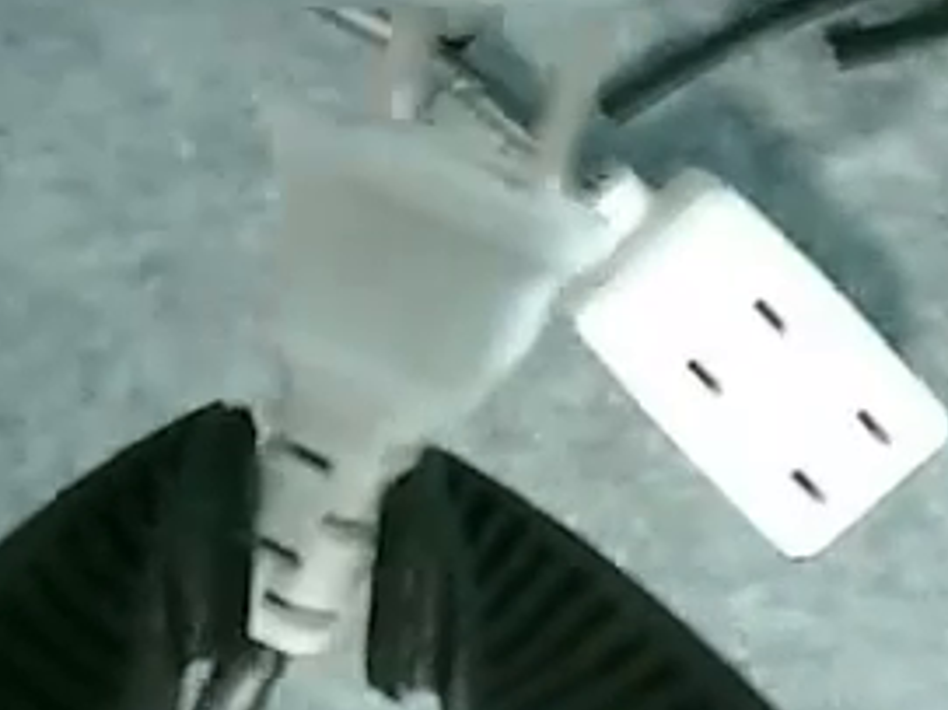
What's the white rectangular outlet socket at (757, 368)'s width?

around 3.0 centimetres

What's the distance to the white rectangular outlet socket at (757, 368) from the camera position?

around 20.8 centimetres

